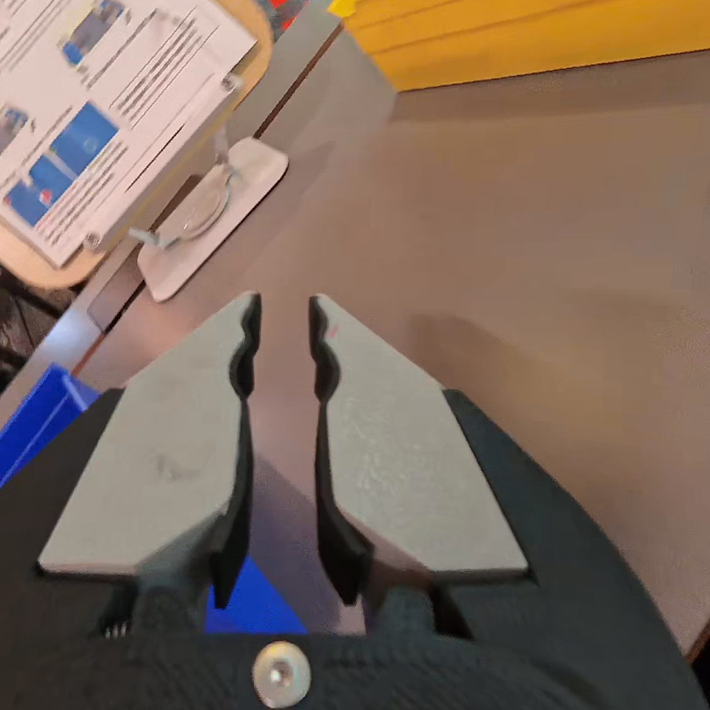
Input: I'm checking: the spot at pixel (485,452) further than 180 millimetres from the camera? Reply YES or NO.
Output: NO
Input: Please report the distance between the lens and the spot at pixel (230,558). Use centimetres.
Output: ~7 centimetres
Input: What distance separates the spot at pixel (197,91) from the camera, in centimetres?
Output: ~42 centimetres
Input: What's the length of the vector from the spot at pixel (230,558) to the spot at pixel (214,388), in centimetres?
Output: ~3 centimetres
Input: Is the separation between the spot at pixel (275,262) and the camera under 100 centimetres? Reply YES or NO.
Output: YES
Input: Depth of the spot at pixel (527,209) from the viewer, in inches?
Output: ~13 inches
